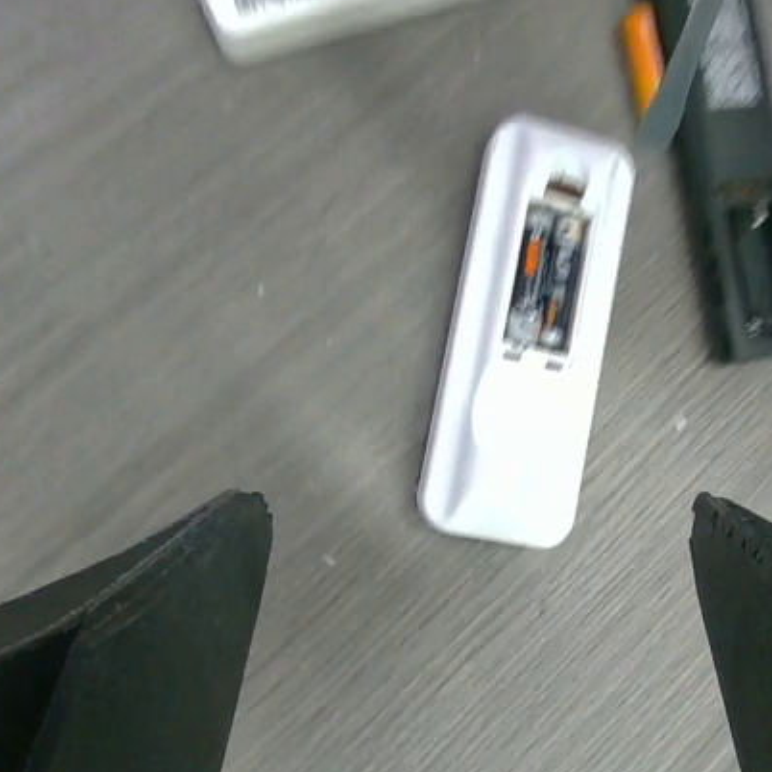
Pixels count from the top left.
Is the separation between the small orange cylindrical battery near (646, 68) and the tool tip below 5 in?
No.
